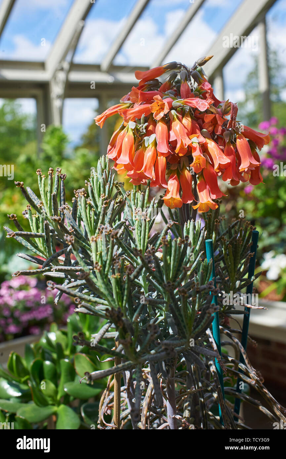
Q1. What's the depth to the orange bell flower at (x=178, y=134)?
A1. 73.6 centimetres

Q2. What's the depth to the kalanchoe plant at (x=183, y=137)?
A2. 73.5 centimetres

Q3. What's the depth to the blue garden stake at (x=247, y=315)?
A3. 89.0 centimetres

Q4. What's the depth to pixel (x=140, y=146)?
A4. 79.4 centimetres

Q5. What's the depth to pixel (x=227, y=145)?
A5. 77.3 centimetres

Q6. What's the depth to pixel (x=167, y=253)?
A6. 72.7 centimetres

